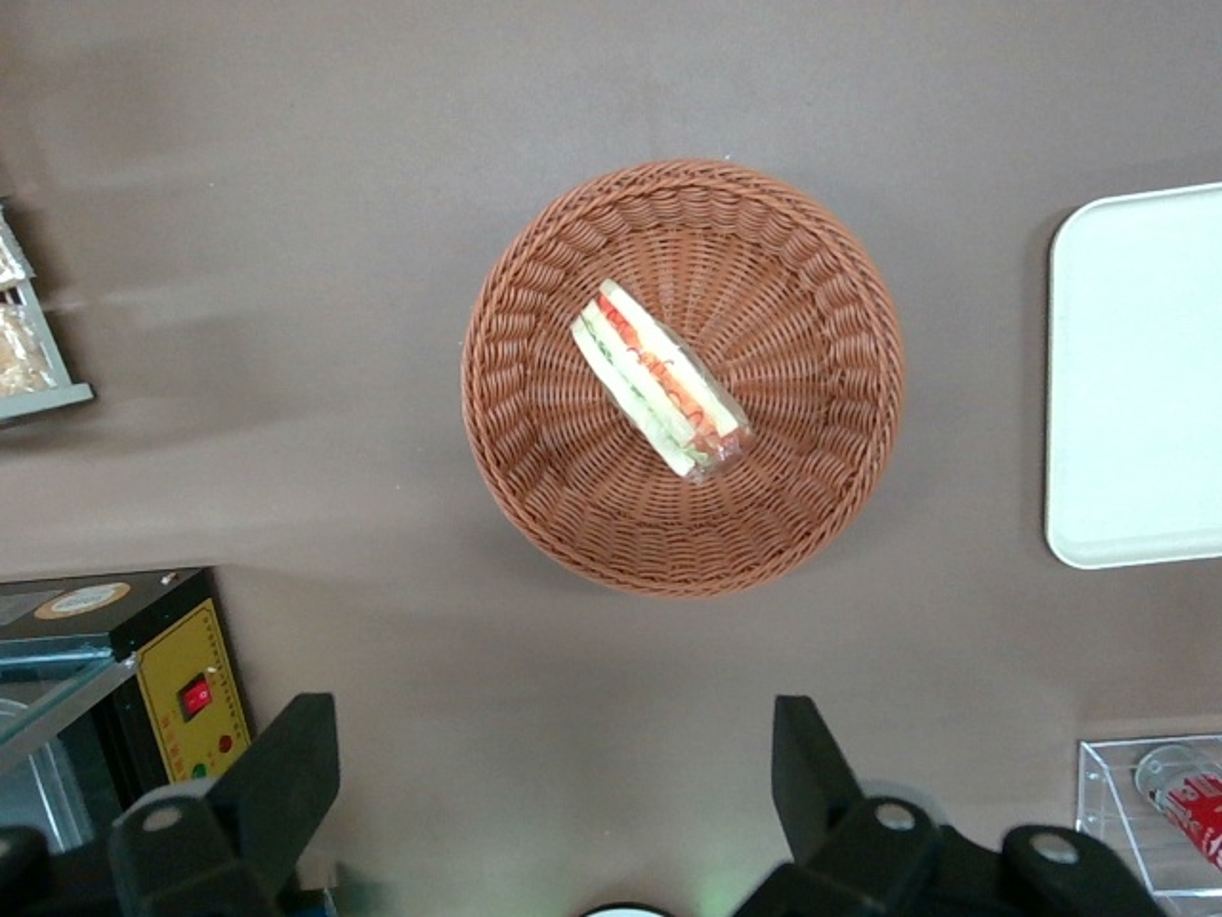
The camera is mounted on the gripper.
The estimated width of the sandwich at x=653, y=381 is 53 millimeters.
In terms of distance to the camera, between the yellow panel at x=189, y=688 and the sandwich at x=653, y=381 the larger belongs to the yellow panel.
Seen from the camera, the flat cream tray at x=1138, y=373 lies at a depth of 523 millimeters.
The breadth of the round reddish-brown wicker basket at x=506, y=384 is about 289 millimeters.
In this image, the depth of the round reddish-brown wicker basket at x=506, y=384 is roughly 522 millimeters.
